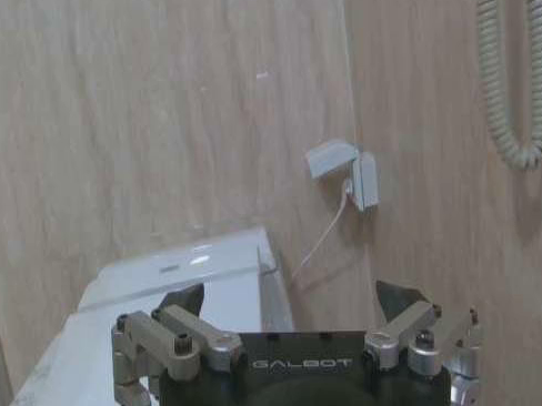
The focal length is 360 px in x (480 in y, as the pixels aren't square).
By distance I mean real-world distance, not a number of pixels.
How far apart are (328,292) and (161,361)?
2.909 ft

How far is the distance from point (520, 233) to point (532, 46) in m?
0.164

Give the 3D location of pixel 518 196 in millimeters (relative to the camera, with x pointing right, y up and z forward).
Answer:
(281, 5, 400)

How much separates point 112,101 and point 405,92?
2.454 ft

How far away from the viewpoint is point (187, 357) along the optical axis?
137 millimetres

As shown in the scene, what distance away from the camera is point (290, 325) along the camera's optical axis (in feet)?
2.674

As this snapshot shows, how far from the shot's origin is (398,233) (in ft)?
2.392

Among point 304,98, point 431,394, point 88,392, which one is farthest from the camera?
point 304,98

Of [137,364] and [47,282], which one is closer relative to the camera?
[137,364]

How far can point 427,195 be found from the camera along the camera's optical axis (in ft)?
1.972

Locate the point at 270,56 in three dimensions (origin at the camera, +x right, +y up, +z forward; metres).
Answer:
(-0.001, 0.290, 0.933)

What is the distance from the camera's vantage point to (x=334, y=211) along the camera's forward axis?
3.161ft

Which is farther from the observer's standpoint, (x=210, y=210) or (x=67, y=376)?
(x=210, y=210)

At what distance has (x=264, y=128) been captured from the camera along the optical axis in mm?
945

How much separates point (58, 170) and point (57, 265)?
7.98 inches

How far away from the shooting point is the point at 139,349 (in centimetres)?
16.3

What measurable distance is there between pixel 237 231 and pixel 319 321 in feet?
0.988

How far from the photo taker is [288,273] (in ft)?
3.221

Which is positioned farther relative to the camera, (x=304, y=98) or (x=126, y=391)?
(x=304, y=98)

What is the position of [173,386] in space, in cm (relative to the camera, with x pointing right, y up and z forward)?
(-3.6, -5.1, 13.7)

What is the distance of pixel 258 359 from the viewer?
0.147 meters

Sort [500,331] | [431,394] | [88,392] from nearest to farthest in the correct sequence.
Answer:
1. [431,394]
2. [500,331]
3. [88,392]

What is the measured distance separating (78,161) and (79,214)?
0.111 m
